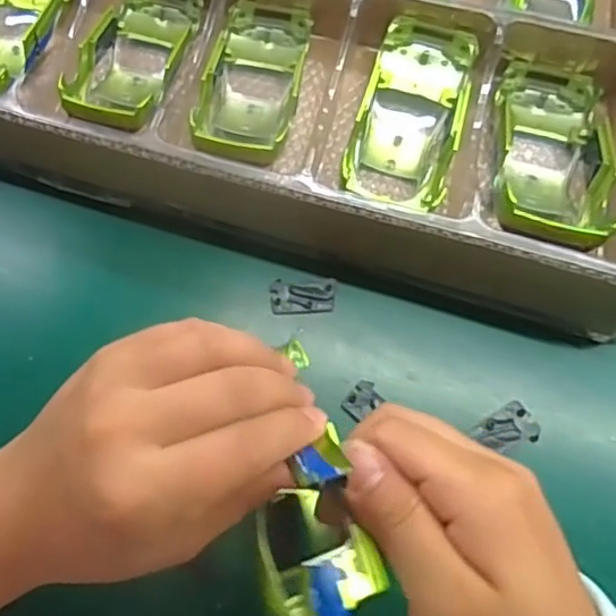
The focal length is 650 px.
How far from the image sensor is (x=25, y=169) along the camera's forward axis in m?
0.338

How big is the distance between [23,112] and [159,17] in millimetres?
132

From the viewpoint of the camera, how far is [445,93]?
37.3 cm

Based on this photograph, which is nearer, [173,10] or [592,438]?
[592,438]

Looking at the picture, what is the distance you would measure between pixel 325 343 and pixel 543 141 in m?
0.176

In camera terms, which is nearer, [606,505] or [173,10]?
[606,505]

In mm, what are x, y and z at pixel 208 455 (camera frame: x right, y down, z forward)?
(-31, 41, 194)

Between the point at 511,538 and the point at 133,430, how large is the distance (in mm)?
110

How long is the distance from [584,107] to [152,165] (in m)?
0.254

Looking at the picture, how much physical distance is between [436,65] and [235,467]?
0.948ft

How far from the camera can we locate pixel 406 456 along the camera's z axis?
8.85 inches

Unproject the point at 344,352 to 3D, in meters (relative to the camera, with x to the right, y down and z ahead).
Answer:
(0.014, 0.019, 0.343)

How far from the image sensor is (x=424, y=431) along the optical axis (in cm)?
23.3

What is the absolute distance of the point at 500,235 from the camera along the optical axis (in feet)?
1.039

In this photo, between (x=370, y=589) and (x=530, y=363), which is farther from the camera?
(x=530, y=363)

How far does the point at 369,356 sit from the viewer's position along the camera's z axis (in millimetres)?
344

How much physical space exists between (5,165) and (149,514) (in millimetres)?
245

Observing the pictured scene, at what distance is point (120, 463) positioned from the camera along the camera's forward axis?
0.605 feet

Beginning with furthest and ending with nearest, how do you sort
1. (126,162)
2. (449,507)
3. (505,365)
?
(505,365), (126,162), (449,507)

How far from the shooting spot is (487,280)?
33.4 centimetres

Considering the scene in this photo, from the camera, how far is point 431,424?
23.8cm

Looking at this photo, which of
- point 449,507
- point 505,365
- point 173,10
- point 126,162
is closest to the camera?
point 449,507

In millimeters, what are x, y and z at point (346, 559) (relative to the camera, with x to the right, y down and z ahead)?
(8, 75, 218)
